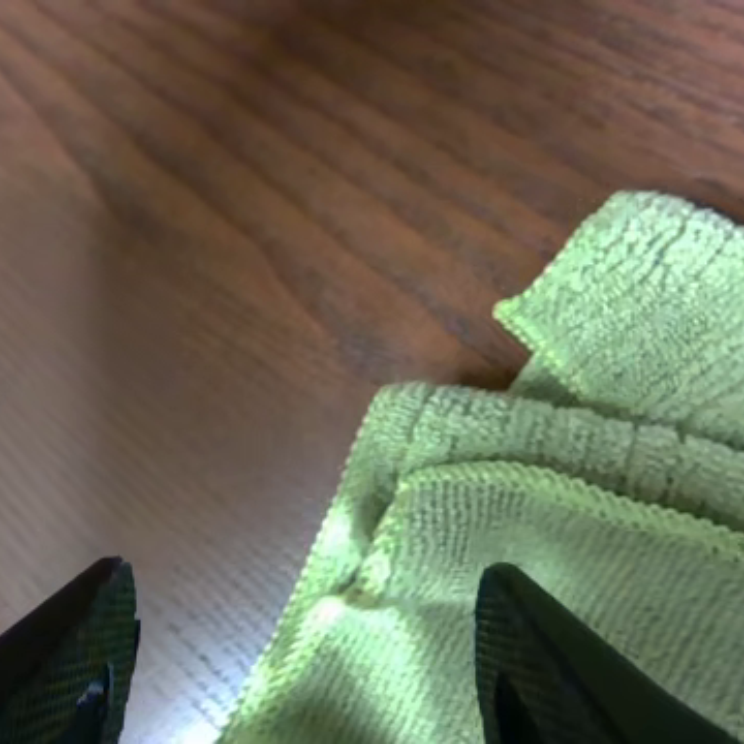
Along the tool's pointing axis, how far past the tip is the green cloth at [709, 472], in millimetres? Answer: Roughly 25 millimetres.
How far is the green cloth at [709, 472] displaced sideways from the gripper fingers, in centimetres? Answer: Probably 7 centimetres to the right.
